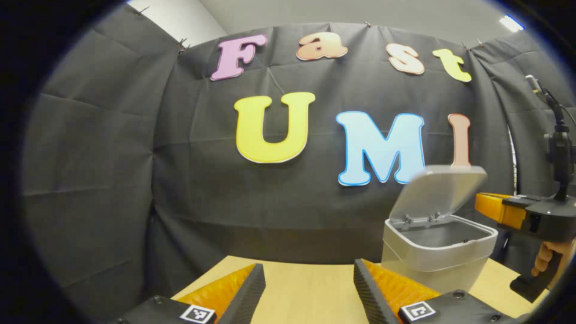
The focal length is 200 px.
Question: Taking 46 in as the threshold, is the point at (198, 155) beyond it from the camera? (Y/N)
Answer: N.

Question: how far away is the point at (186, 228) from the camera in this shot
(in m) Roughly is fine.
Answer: 0.79 m.

